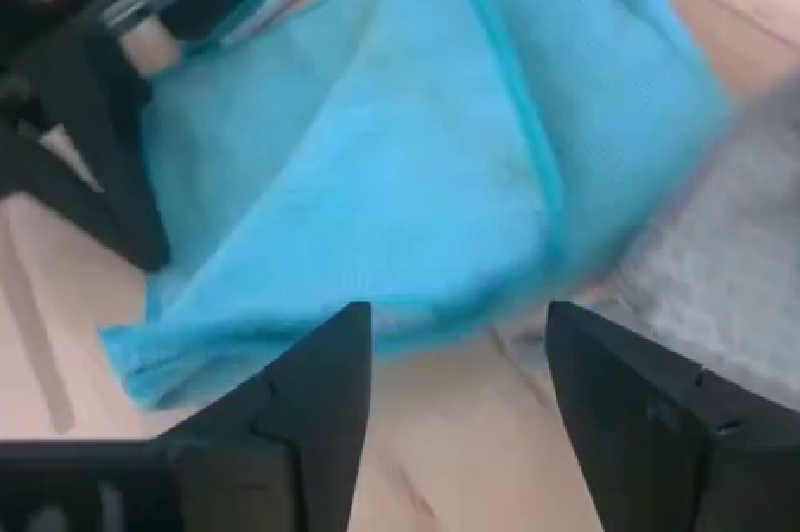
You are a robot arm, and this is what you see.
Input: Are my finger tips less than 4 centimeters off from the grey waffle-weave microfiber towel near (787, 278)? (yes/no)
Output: No
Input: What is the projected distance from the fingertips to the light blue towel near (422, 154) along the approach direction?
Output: Approximately 7.9 centimeters
